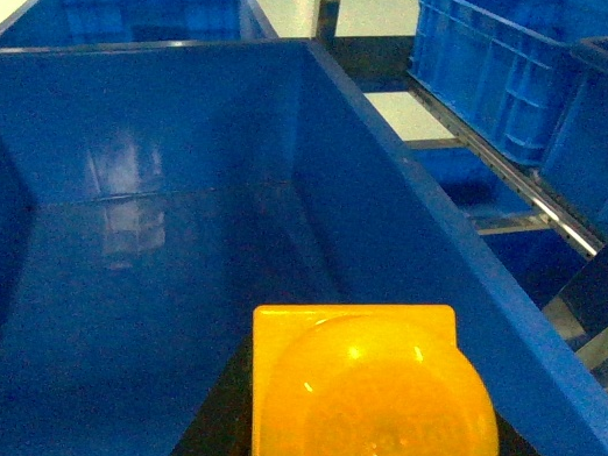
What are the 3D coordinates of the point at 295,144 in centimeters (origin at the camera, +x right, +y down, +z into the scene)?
(-1.2, -9.7, 55.5)

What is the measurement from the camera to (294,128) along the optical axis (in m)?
0.544

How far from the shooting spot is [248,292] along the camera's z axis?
44.3 cm

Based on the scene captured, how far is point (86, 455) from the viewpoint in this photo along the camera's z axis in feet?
1.032

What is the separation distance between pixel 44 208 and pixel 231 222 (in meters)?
0.213

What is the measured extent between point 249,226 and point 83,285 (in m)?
0.179

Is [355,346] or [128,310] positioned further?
[128,310]

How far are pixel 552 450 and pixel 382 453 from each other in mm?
171

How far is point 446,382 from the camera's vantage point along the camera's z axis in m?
0.062

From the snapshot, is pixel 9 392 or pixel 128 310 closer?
pixel 9 392

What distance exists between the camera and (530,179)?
67.2 centimetres

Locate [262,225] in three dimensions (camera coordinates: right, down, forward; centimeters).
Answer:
(-4.7, -0.3, 52.0)

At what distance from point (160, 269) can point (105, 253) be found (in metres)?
0.064

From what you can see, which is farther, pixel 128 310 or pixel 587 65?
pixel 587 65

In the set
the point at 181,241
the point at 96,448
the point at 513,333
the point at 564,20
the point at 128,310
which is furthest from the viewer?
the point at 564,20

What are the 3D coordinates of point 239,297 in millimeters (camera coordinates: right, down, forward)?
(-62, 65, 437)

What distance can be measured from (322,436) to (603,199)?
0.591 meters

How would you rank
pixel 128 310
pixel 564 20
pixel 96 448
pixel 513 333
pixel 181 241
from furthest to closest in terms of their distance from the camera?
pixel 564 20
pixel 181 241
pixel 128 310
pixel 96 448
pixel 513 333

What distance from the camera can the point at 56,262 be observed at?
0.457 m

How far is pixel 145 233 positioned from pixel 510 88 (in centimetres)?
51.8

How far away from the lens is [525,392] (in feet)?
0.668

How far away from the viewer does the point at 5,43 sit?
0.559 metres

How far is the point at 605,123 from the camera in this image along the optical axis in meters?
0.526
